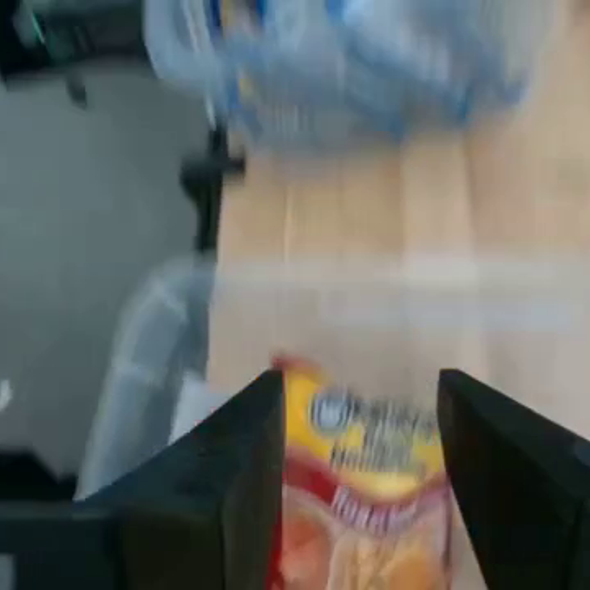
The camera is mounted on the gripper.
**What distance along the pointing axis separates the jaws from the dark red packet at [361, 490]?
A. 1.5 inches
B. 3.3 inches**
B.

